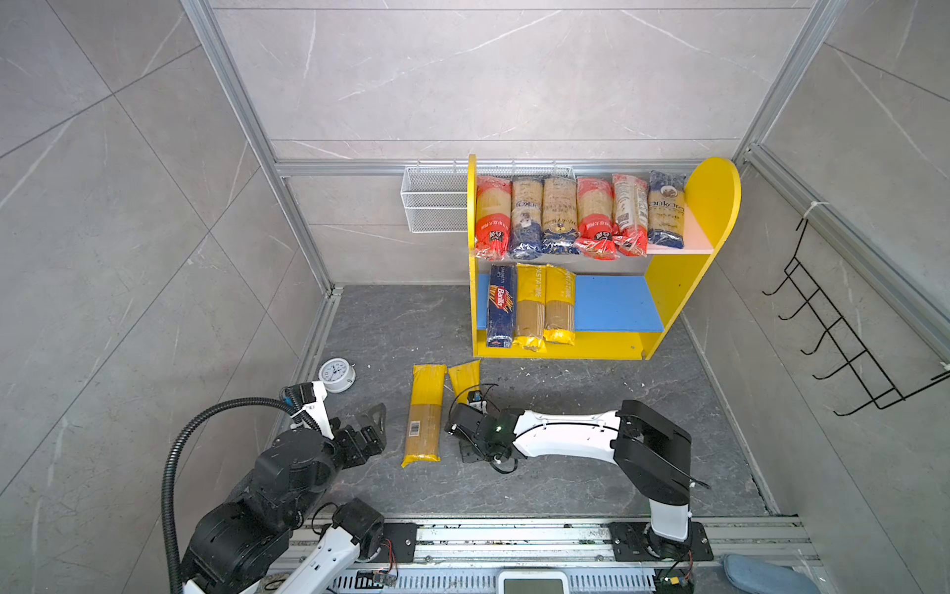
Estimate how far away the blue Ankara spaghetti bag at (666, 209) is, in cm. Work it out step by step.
Endpoints: (648, 209), (685, 209)
Physical size ≈ 7.9 cm
Apparent size = 685 - 648 = 37 px
Focal length ≈ 360 px
Depth = focal length × physical size / apparent size = 360 × 7.9 / 37 = 76.9 cm
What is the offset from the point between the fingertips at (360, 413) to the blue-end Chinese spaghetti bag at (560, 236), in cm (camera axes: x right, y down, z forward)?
36.6, -32.5, 7.5
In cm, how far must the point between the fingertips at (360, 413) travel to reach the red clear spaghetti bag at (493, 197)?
51.7
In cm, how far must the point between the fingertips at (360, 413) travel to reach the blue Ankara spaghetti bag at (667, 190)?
80.3
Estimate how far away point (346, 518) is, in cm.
65.7
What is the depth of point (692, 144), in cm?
91.2
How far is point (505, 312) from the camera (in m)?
0.917
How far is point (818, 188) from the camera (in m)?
0.746
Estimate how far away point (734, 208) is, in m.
0.677
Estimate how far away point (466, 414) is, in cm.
67.3
